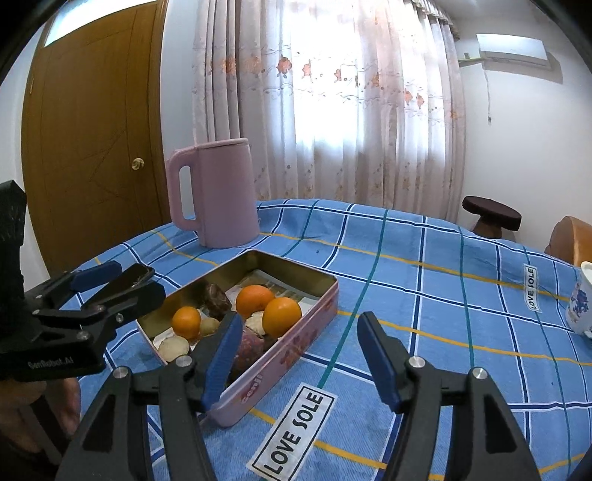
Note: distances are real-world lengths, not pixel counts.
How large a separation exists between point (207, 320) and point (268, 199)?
0.940 meters

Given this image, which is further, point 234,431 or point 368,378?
point 368,378

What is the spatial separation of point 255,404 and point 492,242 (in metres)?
0.437

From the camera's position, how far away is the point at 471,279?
11.68 inches

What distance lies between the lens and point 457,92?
4.886 feet

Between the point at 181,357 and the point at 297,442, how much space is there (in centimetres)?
13.2

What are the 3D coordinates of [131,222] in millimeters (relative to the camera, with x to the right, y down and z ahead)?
(-780, -97, 895)

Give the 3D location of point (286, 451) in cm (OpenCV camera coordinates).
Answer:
(-0.8, 15.8, 11.9)

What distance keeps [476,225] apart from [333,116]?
60.85 inches

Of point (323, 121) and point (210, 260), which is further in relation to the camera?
point (323, 121)

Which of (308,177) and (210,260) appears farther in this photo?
(308,177)

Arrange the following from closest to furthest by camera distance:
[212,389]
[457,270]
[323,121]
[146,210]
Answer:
[212,389], [457,270], [146,210], [323,121]

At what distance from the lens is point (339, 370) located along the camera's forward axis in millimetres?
192

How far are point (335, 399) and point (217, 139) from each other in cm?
100.8

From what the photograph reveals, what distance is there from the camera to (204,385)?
6.0cm

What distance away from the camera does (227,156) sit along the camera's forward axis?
39.7cm

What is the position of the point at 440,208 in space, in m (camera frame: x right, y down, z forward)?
(1.344, -0.322, 1.837)

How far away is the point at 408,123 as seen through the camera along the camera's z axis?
138.4cm

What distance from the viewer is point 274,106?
3.233ft

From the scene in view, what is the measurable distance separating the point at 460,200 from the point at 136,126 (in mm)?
2699

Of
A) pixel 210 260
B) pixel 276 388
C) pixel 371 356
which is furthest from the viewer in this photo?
pixel 210 260

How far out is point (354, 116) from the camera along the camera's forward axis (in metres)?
1.204

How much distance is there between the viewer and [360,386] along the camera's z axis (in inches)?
6.81
